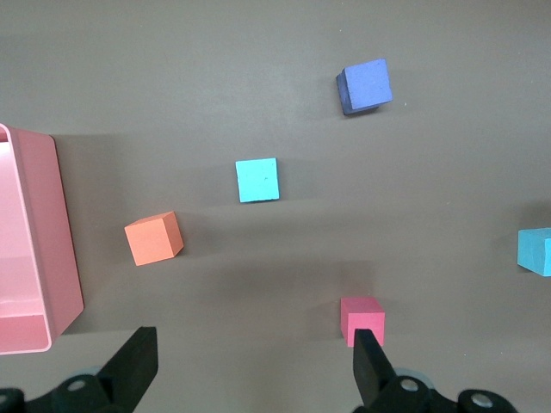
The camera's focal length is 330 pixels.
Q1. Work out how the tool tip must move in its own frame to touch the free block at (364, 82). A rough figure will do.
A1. Go 13 centimetres to the right, 21 centimetres up and 32 centimetres forward.

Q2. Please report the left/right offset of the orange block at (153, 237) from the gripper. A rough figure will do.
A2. Roughly 18 centimetres to the left.

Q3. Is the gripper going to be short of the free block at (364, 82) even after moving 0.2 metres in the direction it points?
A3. yes

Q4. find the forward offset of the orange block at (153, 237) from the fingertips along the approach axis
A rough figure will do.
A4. Close to 33 centimetres.

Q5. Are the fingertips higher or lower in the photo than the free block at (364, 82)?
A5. In the photo, the fingertips appear lower than the free block at (364, 82).

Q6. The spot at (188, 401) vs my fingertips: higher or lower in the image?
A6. In the image, the spot at (188, 401) appears lower than the fingertips.

